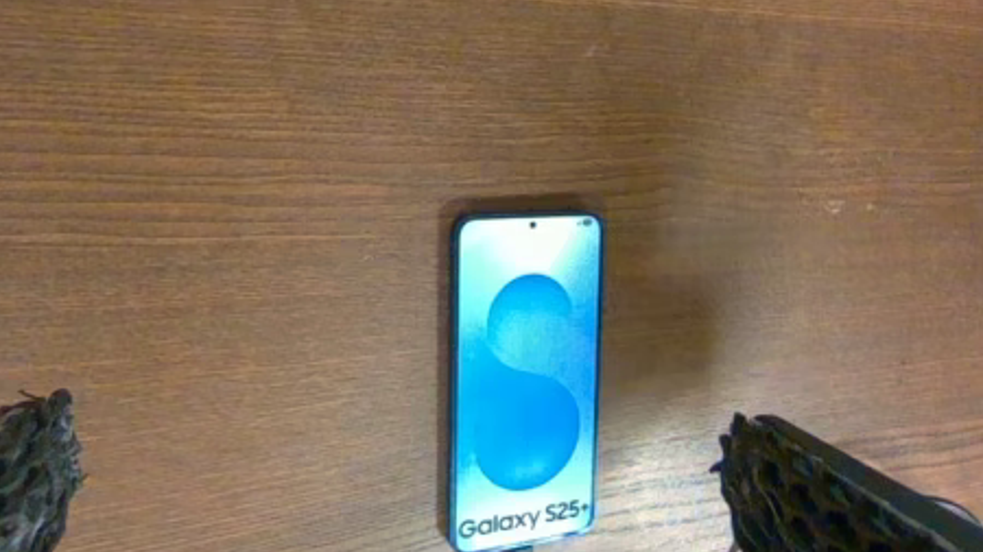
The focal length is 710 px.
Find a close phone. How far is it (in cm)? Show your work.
Pixel: (529, 258)
Endpoints: (523, 545), (527, 215)
Size in pixels = √((527 - 523)² + (545 - 215)²) = 330 px
Actual size ≈ 15.7 cm
Depth = focal length × actual size / size in pixels = 710 × 15.7 / 330 = 33.8 cm
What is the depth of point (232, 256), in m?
0.287
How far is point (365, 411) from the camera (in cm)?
31.1
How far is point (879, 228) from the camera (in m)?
0.412
